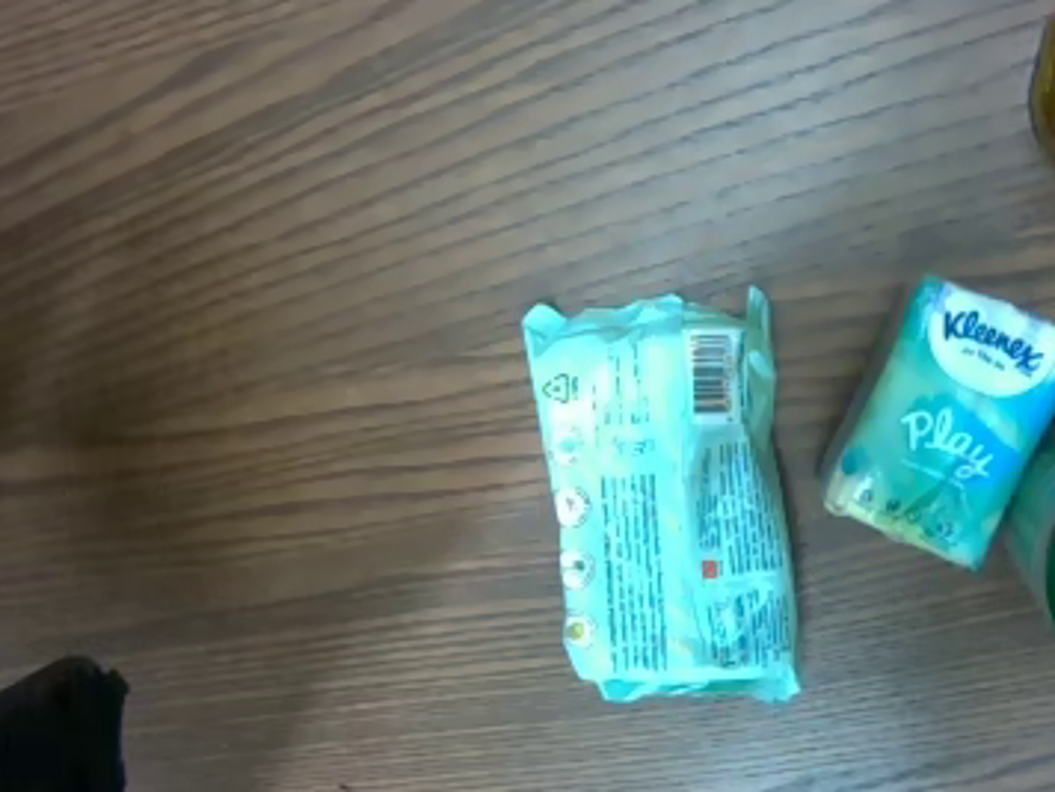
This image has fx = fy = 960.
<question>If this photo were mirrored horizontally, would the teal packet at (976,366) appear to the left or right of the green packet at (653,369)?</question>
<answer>left</answer>
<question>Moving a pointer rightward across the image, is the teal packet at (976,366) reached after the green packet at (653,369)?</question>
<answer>yes</answer>
